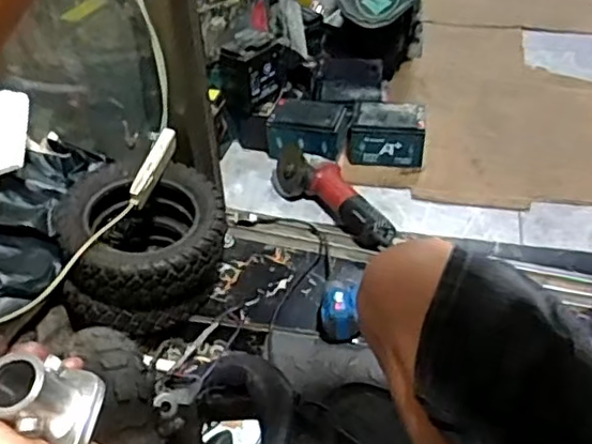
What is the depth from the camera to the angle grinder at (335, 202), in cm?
124.4
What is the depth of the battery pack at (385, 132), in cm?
136.9
